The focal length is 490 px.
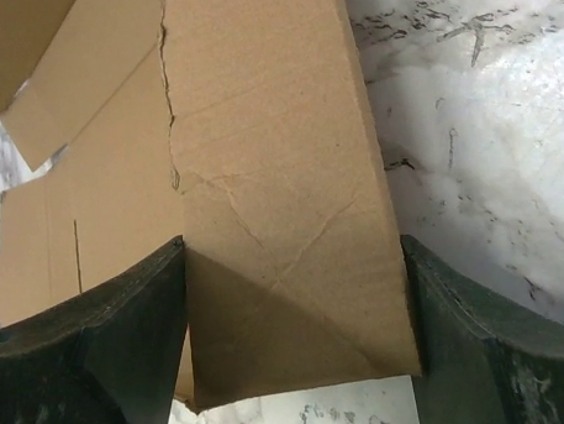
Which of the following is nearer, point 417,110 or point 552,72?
point 552,72

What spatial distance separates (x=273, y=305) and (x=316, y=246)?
0.019m

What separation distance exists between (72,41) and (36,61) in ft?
0.179

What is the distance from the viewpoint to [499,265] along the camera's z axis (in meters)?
0.128

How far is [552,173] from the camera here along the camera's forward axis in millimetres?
117

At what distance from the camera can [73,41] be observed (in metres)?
0.309

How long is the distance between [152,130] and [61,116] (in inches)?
4.43

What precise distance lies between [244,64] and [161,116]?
12.7 centimetres

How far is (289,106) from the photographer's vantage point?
5.23 inches

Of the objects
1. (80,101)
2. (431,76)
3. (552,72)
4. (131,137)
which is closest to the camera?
(552,72)

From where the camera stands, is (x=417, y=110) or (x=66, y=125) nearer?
(x=417, y=110)

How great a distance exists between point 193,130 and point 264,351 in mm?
66

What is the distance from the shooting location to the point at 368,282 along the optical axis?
0.118 metres

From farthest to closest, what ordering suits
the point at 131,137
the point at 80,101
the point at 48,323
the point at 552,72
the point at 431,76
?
the point at 80,101 → the point at 131,137 → the point at 431,76 → the point at 552,72 → the point at 48,323

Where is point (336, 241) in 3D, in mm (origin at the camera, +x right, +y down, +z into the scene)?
(14, 7, 123)

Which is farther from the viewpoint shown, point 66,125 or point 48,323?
point 66,125

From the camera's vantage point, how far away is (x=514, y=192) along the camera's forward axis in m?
0.124

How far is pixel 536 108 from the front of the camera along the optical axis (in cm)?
11.9

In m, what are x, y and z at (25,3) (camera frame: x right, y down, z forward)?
(-0.160, -0.130, 0.303)

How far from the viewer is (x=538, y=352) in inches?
2.28

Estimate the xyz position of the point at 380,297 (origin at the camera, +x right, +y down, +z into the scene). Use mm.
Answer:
(24, 20, 117)

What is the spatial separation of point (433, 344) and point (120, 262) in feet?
0.699

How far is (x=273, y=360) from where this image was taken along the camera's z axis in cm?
12.6
